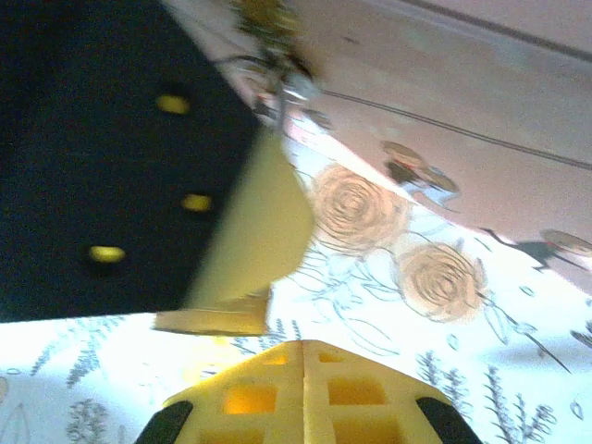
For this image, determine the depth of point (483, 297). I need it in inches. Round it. About 5 inches from the camera.
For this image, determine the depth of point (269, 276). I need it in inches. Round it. About 3 inches from the camera.
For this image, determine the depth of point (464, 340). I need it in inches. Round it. About 5 inches from the camera.
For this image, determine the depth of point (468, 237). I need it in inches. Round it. About 5 inches from the camera.
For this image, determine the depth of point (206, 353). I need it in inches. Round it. About 5 inches from the camera.
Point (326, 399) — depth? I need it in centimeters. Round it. Somewhere near 6 centimeters.
